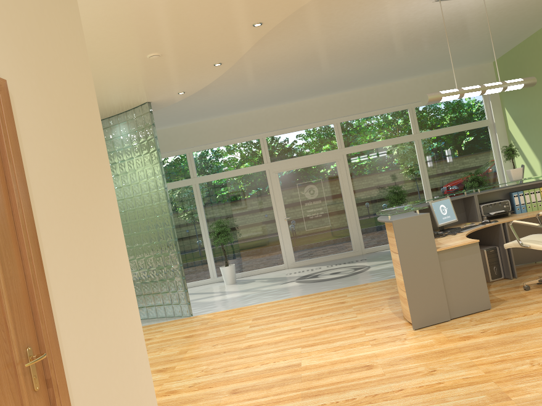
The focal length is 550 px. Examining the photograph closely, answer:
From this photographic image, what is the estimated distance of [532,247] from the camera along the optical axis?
565 cm

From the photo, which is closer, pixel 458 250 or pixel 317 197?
pixel 458 250

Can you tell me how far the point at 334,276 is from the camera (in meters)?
9.47

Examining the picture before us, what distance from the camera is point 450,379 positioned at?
12.6 ft

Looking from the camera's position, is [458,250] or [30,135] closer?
[30,135]

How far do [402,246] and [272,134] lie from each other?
7.05 meters

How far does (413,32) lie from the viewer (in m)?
7.91

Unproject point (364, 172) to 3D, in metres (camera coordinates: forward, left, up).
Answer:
(11.82, -2.02, 0.66)

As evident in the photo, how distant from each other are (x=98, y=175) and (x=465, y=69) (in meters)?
10.4

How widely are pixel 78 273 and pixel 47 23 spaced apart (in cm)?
121

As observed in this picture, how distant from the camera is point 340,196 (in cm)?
1185

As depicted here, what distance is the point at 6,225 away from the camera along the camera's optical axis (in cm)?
195

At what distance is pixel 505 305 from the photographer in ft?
17.9

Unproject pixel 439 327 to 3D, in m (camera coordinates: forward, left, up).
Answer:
(5.16, -1.60, -1.18)

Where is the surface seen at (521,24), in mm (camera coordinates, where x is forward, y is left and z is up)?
(8697, -4025, 2858)

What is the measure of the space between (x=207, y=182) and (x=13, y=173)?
10.00 meters

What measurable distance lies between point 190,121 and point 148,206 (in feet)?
11.2

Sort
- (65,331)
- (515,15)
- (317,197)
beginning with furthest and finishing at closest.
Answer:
(317,197)
(515,15)
(65,331)

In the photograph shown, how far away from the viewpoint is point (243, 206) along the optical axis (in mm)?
11969

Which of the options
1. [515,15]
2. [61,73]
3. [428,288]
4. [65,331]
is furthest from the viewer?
[515,15]

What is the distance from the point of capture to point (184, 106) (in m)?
9.99

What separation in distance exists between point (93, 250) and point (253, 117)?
9.40 m

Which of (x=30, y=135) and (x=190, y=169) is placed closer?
(x=30, y=135)
